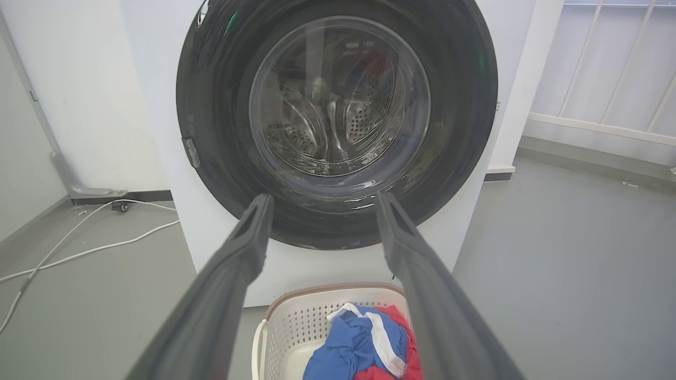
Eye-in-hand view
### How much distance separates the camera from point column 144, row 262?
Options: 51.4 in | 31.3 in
31.3 in

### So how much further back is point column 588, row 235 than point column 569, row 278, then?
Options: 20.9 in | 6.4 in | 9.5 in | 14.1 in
6.4 in

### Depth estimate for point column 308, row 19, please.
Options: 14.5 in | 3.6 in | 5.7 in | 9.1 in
14.5 in

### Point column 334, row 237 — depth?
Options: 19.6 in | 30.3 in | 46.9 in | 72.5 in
19.6 in

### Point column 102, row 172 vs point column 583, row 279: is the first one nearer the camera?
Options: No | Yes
No

